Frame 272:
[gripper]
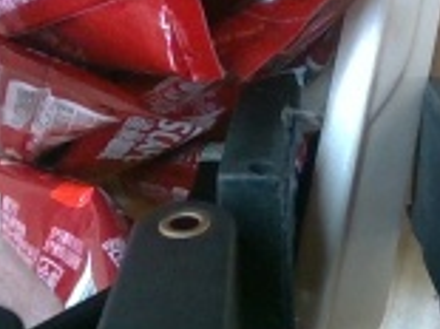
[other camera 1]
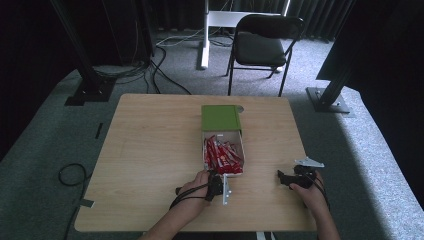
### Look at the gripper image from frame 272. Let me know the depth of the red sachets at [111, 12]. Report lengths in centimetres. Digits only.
9.1

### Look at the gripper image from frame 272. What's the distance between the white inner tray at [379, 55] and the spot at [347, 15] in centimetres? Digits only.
0.8

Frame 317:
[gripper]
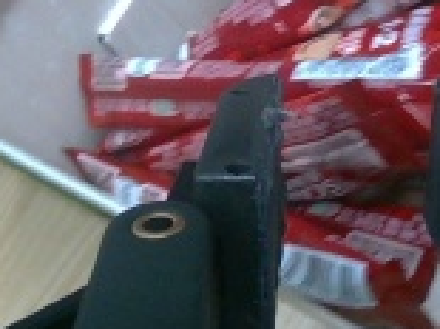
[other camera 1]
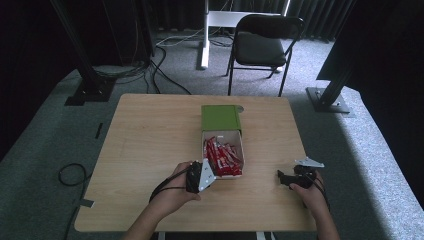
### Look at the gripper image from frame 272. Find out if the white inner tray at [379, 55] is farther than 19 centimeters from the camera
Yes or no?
no

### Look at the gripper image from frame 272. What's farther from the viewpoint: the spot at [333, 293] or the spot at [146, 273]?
spot at [333, 293]

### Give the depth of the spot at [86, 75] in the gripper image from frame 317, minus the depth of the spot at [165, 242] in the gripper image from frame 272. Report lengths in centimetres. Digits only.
15.2

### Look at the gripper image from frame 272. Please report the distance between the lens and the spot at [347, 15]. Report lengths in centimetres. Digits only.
9.0

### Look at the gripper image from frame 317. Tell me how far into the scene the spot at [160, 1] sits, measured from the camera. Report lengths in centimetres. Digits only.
24.7

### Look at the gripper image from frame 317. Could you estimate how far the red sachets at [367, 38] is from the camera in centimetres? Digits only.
15.7

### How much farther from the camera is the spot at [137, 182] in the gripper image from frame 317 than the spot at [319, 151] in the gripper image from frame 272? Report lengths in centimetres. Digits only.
10.9

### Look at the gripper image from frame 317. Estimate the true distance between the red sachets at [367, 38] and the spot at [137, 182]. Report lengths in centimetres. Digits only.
8.8

